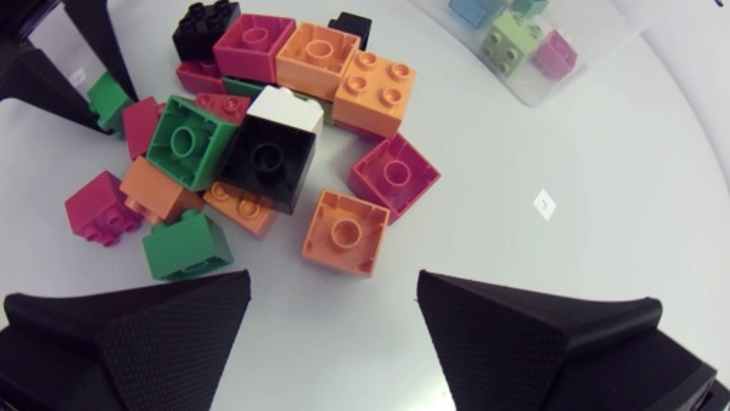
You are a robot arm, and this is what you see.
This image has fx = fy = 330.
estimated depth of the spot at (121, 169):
149mm.
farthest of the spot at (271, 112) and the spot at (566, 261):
The spot at (566, 261).
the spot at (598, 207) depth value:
197mm.
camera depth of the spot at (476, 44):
204mm.
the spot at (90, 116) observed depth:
126mm.
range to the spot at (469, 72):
208mm.
